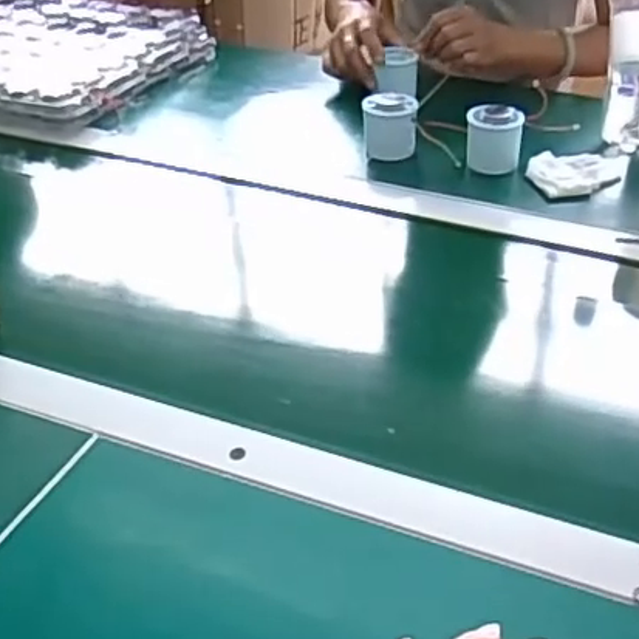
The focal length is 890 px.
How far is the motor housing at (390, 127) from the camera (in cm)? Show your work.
Endpoints: (389, 92), (389, 162)
Real size ≈ 7.2 cm
Size in pixels = 162 − 92 = 70 px
Distance = focal length × real size ÷ size in pixels = 890 × 7.2 ÷ 70 = 91.5 cm
